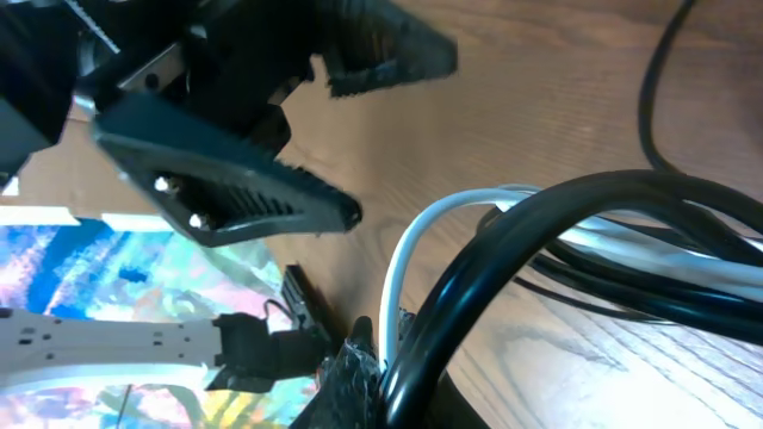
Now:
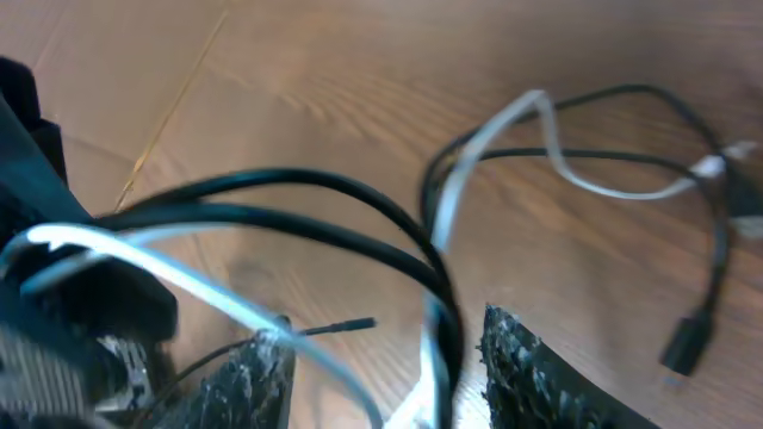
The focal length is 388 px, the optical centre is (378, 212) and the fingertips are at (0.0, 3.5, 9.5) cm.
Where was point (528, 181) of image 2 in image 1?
[585, 8]
